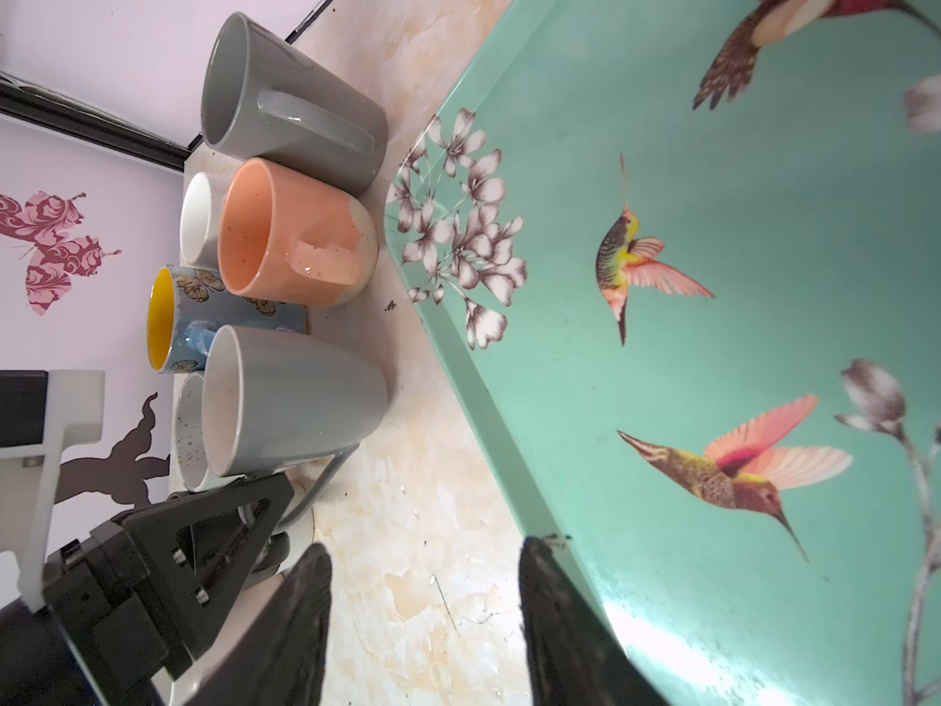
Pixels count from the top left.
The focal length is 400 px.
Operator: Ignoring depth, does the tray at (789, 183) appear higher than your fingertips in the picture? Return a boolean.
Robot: true
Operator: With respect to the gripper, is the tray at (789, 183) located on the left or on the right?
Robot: right
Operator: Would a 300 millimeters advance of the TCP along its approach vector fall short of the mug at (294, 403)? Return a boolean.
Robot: false
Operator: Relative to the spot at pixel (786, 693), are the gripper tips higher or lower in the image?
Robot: higher
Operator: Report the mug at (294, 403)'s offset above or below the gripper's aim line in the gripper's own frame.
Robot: 50 millimeters down
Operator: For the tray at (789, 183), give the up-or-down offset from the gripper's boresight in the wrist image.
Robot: 68 millimeters up
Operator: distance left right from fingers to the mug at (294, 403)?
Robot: 71 millimeters left
